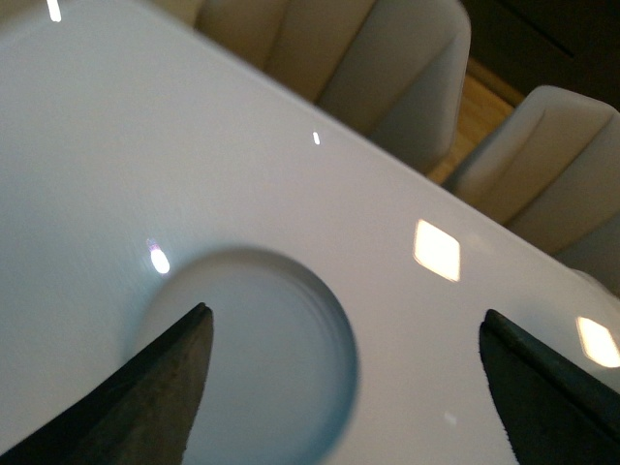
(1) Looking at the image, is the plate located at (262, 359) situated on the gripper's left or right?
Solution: Left, that's it.
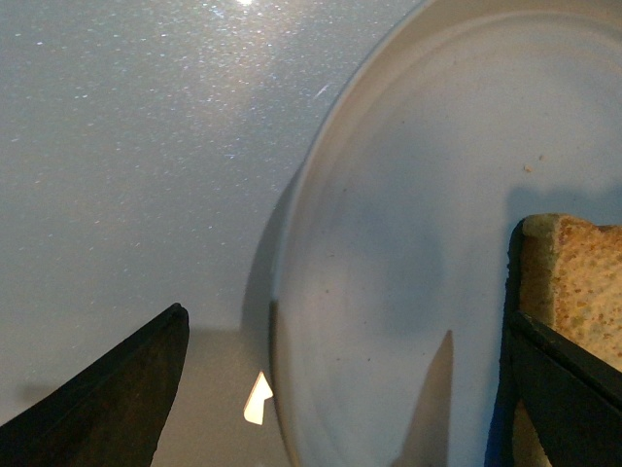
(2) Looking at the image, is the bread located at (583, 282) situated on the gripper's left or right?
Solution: Right, that's it.
